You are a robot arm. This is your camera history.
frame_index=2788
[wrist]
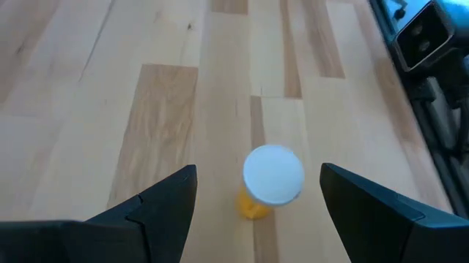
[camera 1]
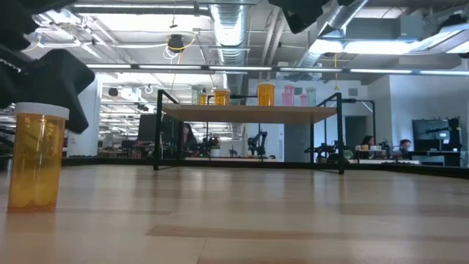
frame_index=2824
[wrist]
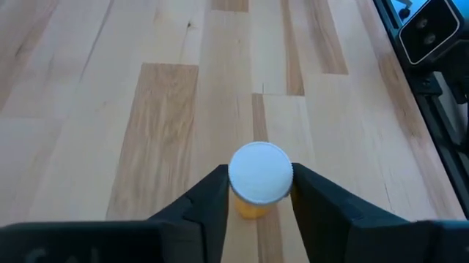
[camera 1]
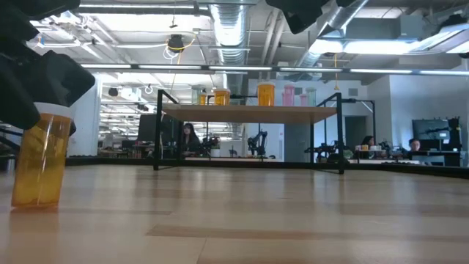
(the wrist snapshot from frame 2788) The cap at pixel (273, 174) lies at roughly 4in from the camera.
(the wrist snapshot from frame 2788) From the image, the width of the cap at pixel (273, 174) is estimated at 1in.
